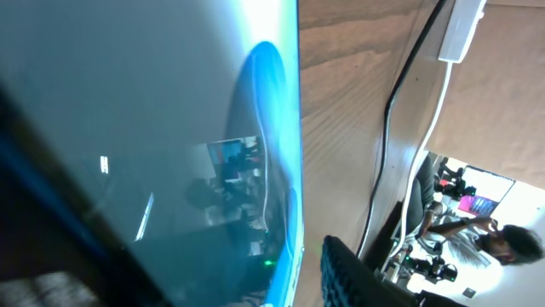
Input: Estimate how far from the lens the spot at x=227, y=185 is. In inches, please. Leave out the unit.
Output: 3.2
Input: I want to know how far the spot at x=253, y=138 is from the camera. In inches, please. Leave out the unit.
Output: 3.3
Input: Kindly provide the distance between the spot at x=345, y=222 and the spot at x=359, y=235. In inches, please. Leave out the unit.
Output: 3.8
Input: how much deeper in the frame is the spot at x=239, y=206 than the spot at x=14, y=157
In inches, please. Leave out the unit.
Output: 1.9
Input: Along the camera's optical axis, how much farther is the spot at x=345, y=222 than the spot at x=378, y=56? In inches, please. Leave out the unit.
Output: 3.1
Input: Find the depth of the spot at x=359, y=235. In inches, please. Leave out the unit.
Output: 12.5
